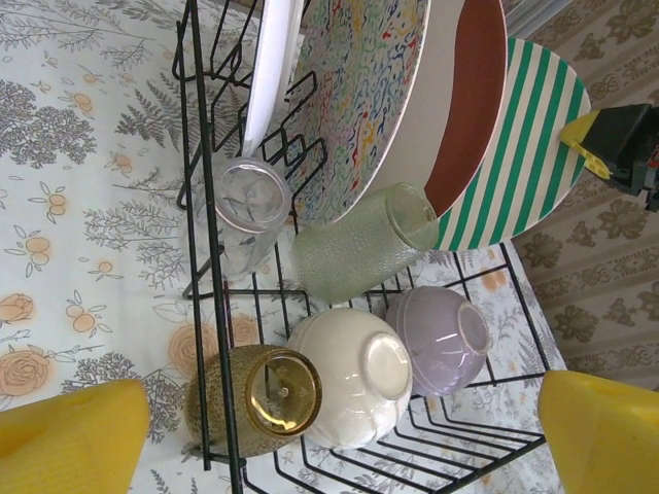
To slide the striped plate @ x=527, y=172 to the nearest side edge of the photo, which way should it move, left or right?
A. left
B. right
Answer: B
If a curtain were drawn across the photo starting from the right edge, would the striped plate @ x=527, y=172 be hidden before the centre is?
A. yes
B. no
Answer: A
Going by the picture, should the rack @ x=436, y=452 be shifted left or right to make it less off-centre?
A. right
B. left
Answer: B
